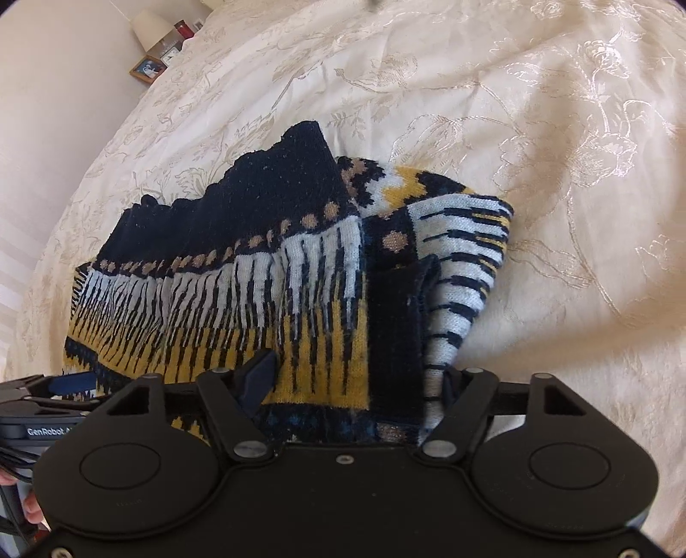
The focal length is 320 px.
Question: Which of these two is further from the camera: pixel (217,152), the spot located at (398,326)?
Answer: Pixel (217,152)

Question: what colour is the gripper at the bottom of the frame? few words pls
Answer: Mostly black

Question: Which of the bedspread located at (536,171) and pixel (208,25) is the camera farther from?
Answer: Pixel (208,25)

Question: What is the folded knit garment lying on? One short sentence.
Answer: The folded knit garment is lying on the bedspread.

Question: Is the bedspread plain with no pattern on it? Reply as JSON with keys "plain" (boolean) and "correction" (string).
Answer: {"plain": false, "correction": "The bedspread has a floral pattern on it."}

